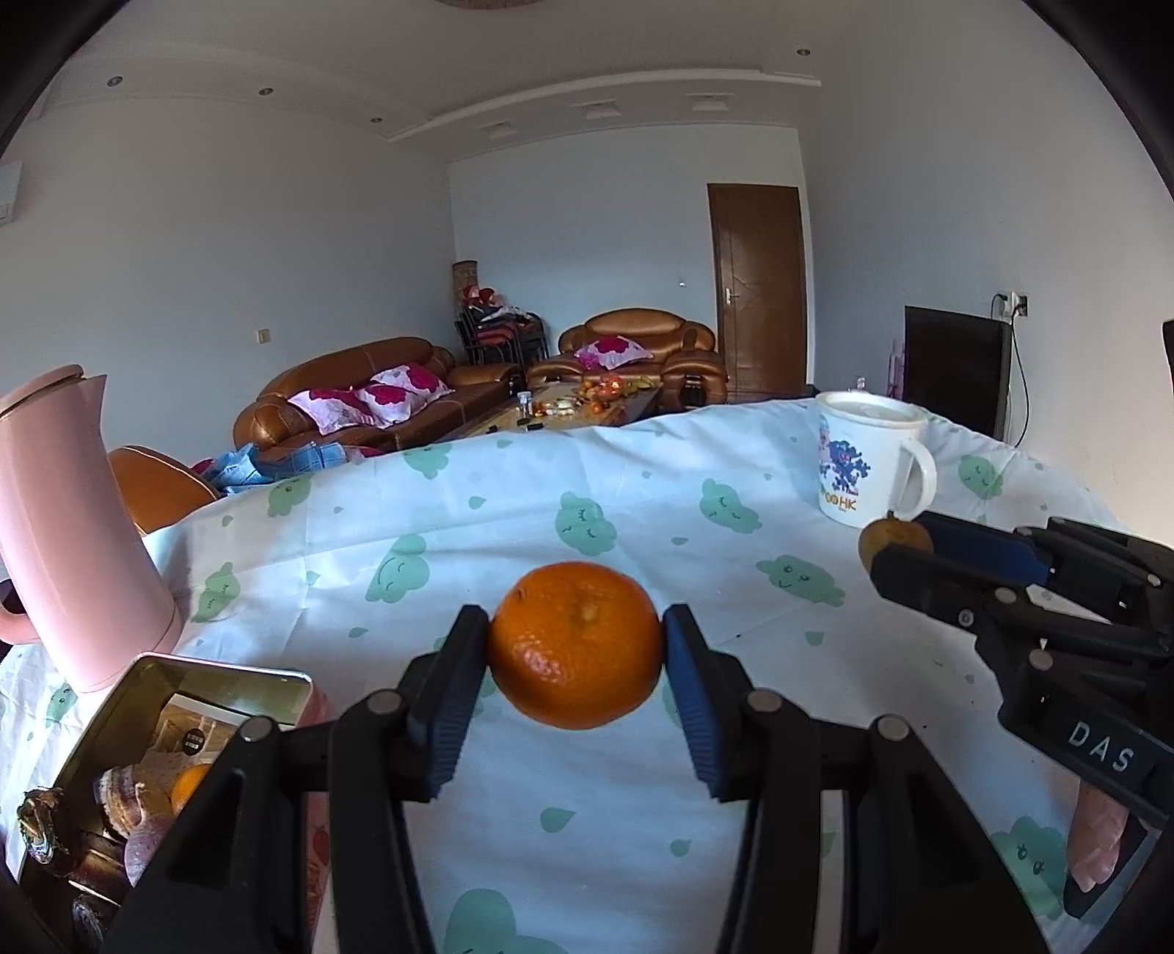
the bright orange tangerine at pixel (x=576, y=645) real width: 4.4 cm
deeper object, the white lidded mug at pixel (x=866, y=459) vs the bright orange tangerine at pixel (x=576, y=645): the white lidded mug
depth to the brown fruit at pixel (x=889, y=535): 12.0 cm
